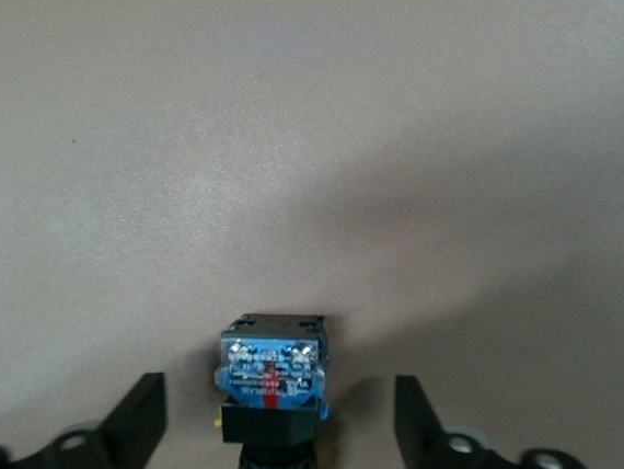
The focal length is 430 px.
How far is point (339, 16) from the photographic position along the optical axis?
153 mm

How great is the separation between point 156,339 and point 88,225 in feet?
0.177

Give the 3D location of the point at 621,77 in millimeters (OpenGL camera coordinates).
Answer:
(106, 54, -144)

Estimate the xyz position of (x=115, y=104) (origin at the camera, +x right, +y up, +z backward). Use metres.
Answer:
(-0.077, 0.051, -0.165)

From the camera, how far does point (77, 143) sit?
0.550ft

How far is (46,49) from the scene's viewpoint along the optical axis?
0.165 meters

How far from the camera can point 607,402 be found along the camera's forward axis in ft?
0.510

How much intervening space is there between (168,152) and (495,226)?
126mm

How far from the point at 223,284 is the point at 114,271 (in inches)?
1.81

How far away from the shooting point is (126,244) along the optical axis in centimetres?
17.0

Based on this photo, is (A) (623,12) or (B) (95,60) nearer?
(A) (623,12)

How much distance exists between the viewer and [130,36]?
0.161 metres

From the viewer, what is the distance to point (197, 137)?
0.162m

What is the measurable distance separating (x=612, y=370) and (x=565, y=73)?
108mm

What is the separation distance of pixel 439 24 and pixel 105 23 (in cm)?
12.6

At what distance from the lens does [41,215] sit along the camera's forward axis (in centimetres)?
17.3

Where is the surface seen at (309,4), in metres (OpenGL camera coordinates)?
(-0.001, 0.084, -0.153)

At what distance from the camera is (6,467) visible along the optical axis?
103mm

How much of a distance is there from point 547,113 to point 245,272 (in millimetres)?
124

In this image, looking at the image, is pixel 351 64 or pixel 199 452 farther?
pixel 199 452
